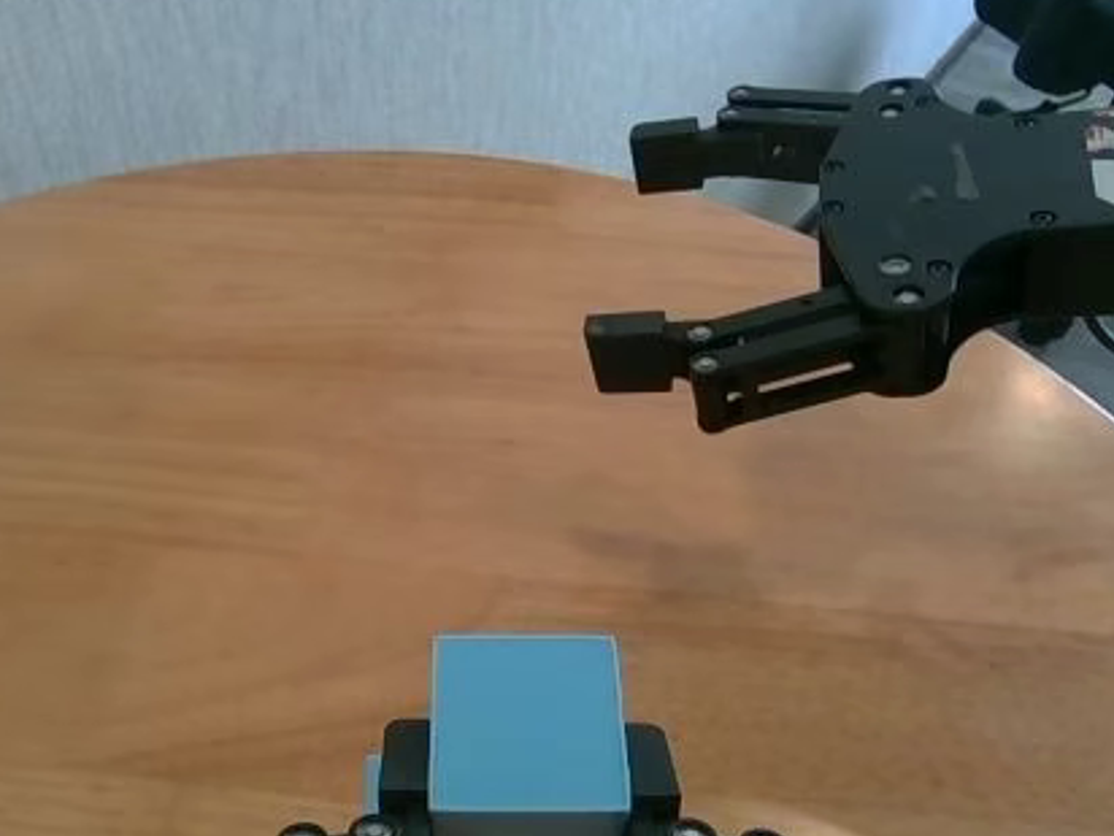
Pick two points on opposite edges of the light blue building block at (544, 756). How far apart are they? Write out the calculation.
True size ≈ 3.0 cm
Edge pixels: (431, 756), (625, 756)
Size in pixels = 625 - 431 = 194 px
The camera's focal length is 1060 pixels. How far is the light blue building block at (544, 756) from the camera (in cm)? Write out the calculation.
Depth = focal length · true size / size in pixels = 1060 · 3.0 / 194 = 16.4 cm
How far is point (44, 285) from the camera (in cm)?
41.0
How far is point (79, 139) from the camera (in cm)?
50.4
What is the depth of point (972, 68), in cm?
200.6
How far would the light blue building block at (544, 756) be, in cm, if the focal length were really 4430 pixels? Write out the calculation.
Depth = focal length · true size / size in pixels = 4430 · 3.0 / 194 = 68.5 cm
